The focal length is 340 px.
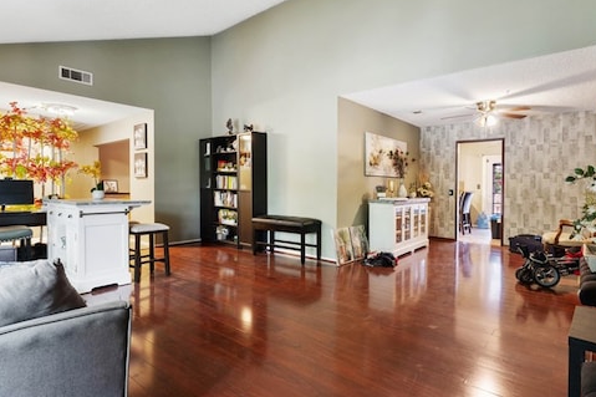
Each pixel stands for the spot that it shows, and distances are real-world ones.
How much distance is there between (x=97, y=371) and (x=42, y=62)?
5.66 m

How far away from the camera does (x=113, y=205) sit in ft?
13.2

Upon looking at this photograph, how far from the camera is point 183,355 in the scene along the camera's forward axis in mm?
2480

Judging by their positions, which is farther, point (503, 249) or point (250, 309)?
point (503, 249)

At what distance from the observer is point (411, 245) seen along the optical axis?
5742mm

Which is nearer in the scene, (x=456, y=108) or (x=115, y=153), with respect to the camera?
(x=456, y=108)

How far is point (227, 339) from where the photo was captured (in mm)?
2703

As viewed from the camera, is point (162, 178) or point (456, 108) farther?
point (162, 178)

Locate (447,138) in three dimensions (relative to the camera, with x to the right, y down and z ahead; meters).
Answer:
(3.27, -1.30, 6.97)

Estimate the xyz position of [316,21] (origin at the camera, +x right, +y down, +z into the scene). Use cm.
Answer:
(32, -279, 527)

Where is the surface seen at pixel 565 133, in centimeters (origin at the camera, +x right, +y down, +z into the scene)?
(478, -115, 548)

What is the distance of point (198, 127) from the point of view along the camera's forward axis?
722 centimetres

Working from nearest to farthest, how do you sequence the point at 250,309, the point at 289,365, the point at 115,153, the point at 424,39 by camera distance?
the point at 289,365, the point at 250,309, the point at 424,39, the point at 115,153

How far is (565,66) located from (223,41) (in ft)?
19.7

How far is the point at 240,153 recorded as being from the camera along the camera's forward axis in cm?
618

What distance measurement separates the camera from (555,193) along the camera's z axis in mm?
5636

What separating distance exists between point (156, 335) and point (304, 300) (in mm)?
1385

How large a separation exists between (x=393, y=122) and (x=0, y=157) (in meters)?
6.28

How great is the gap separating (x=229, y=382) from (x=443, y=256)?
4.40 m

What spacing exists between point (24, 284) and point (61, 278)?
157 millimetres

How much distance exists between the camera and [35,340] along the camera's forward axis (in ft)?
4.41

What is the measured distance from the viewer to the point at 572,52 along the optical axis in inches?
121

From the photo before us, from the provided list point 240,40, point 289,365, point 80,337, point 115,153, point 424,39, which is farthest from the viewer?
point 115,153
